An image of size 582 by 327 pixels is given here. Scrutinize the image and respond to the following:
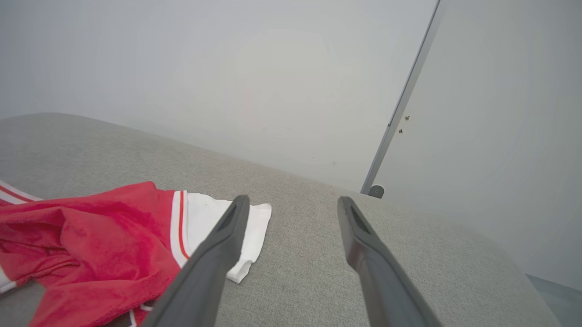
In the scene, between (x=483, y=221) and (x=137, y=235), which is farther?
(x=483, y=221)

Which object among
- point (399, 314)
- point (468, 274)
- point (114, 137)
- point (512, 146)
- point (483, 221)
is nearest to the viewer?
point (399, 314)

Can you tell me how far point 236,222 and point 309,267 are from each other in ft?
0.619

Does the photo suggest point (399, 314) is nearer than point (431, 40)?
Yes

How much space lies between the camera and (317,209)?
0.341 meters

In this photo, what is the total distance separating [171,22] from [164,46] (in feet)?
0.204

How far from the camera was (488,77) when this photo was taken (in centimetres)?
47.7

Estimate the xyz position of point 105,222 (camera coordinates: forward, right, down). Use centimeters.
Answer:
(19.7, -16.7, 5.4)

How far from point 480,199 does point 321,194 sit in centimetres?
53.9

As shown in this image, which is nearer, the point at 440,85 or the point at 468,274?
the point at 468,274

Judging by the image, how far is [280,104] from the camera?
56.9cm

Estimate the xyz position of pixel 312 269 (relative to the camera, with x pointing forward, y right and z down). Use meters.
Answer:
(0.247, 0.025, 0.117)

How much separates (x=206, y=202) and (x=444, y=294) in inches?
12.32

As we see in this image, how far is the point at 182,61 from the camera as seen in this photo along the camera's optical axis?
0.566 meters

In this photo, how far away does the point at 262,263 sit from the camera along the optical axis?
0.788 feet

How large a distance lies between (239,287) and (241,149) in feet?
1.549

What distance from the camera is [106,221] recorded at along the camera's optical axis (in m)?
0.199

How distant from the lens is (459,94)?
1.663ft

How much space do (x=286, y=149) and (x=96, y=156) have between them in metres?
0.409

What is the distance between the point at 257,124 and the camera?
1.987 feet

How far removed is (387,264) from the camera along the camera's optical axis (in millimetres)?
68

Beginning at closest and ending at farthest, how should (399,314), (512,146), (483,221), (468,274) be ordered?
(399,314)
(468,274)
(512,146)
(483,221)

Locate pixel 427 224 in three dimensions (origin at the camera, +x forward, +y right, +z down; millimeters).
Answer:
(382, 237, 105)
